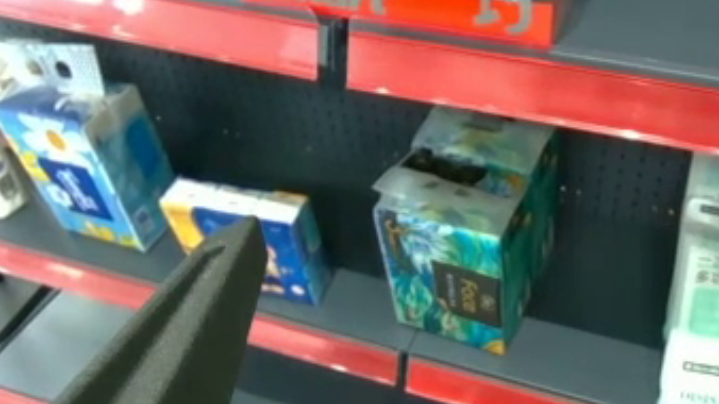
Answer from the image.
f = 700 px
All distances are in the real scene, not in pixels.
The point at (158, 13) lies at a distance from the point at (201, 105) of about 440 mm.
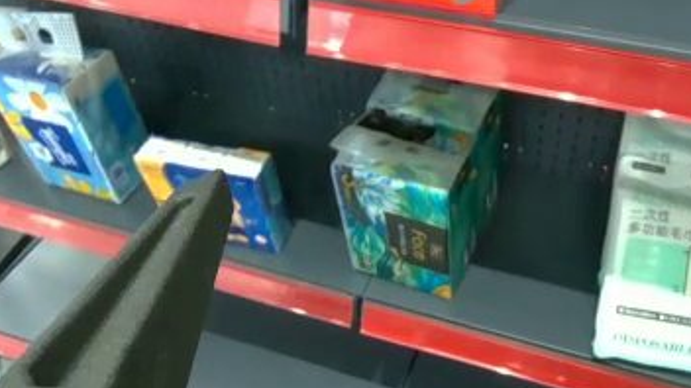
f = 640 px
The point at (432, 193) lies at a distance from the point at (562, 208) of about 268 mm.
